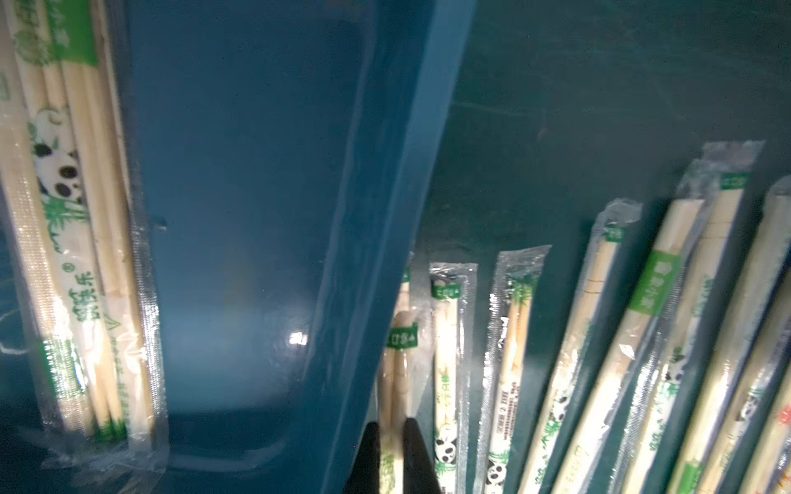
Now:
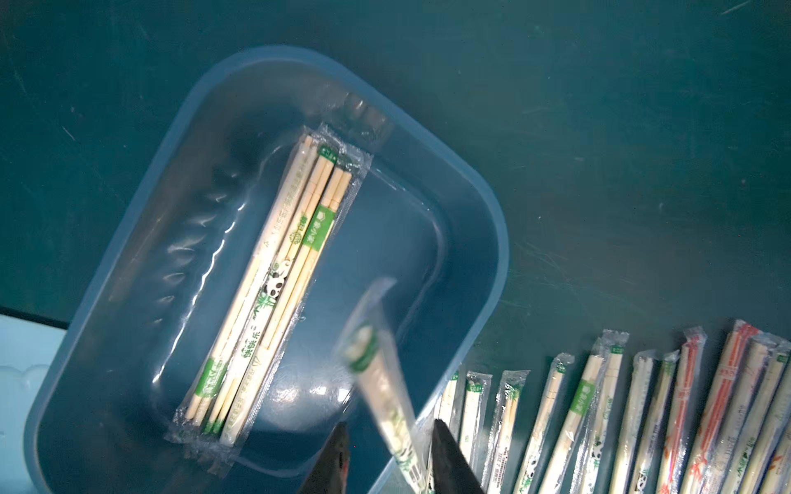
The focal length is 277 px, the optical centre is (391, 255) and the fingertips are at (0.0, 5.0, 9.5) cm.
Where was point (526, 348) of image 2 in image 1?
[542, 206]
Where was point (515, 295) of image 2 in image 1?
[509, 89]
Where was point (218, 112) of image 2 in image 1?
out of view
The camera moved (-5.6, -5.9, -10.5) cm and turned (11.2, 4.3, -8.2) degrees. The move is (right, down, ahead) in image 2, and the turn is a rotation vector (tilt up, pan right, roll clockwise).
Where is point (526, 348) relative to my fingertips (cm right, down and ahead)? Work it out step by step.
Same point in image 1: (542, 206)
Lens distortion: small, but non-square pixels can throw off triangulation
Depth by eye ~ 22.4 cm
Right of the camera ~ 10.9 cm
Down from the camera ~ 7.1 cm
From the fingertips = (right, down, depth) - fingertips = (10.9, 7.1, 22.4) - (0.0, 5.0, 9.5) = (10.9, 2.1, 12.9) cm
If I closed now, would that point be between the fingertips? no
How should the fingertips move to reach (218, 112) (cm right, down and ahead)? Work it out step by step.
Same point in image 1: out of view, so can't triangulate
Depth by eye ~ 12.8 cm
Right of the camera ~ -8.0 cm
Down from the camera ~ -6.2 cm
From the fingertips = (right, down, depth) - fingertips = (-8.0, -6.2, 12.8) - (0.0, 5.0, 9.5) = (-8.0, -11.2, 3.3) cm
If I closed now, would that point be between the fingertips? no
